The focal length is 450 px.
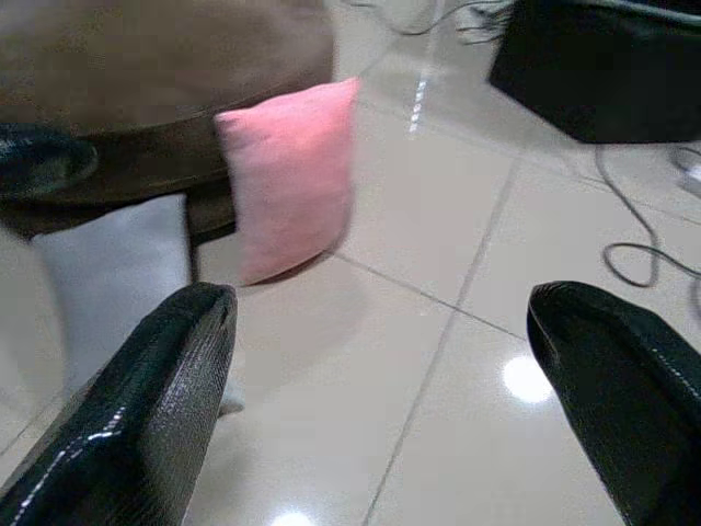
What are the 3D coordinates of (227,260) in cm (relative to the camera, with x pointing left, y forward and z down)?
(26.6, 97.3, 0.3)

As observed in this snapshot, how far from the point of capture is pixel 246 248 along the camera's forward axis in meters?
0.860

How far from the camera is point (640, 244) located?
1064 mm

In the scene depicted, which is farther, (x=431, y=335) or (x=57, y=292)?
(x=431, y=335)

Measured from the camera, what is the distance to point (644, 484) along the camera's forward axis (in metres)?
0.070

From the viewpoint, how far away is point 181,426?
7.2 cm

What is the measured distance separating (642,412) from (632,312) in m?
0.017

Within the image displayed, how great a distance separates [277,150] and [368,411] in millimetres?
474

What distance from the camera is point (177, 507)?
0.074 metres

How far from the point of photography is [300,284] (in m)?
0.941

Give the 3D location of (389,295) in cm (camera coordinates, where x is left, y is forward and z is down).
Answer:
(-8.4, 93.8, 7.6)

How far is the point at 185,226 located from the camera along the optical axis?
0.843 metres

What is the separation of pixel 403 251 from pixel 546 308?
3.007 feet

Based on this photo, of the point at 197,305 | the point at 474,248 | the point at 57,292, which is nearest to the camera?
the point at 197,305

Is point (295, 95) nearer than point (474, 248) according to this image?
Yes

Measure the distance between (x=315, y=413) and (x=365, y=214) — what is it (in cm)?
48.7

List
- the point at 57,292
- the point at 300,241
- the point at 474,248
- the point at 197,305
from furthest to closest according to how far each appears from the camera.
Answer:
the point at 474,248
the point at 300,241
the point at 57,292
the point at 197,305

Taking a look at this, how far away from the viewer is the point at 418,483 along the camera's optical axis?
0.722 meters

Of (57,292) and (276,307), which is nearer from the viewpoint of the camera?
(57,292)

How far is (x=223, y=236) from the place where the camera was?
1006 millimetres

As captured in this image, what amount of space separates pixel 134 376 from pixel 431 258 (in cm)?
96.3

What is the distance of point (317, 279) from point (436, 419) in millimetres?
365

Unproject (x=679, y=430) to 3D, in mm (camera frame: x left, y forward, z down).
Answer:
(-47, 63, 24)
